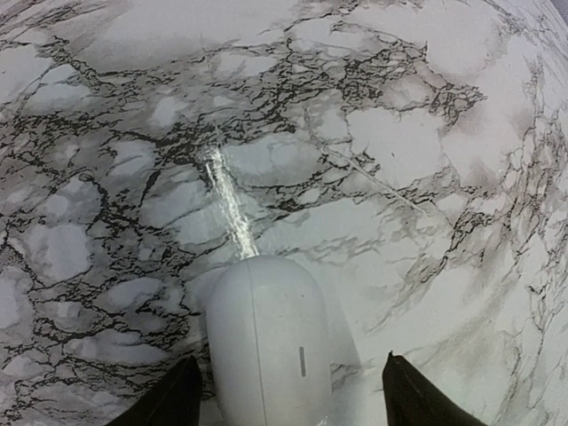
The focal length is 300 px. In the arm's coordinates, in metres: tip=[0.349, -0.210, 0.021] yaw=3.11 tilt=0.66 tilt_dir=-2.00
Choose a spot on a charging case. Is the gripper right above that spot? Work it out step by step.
Charging case: at (264, 311)
Going straight down, the gripper lands at: (292, 375)
Offset right in the picture ≈ -0.010 m
Offset up in the picture ≈ 0.025 m
Picture right, in the arm's axes = (cos(yaw), sin(yaw)) = (cos(3.11), sin(3.11)) = (-1.000, 0.032)
Picture up, in the arm's axes = (-sin(yaw), cos(yaw)) = (-0.032, -1.000)
Move = offset right × picture right + offset up × picture up = -0.010 × (-1.000, 0.032) + 0.025 × (-0.032, -1.000) = (0.009, -0.025) m
Target = tip + move = (0.349, -0.210) + (0.009, -0.025) = (0.358, -0.235) m
Distance to move = √(0.009² + (-0.025)²) = 0.027 m
Lined up (within 0.02 m)? 0.027 ≥ 0.02, so no
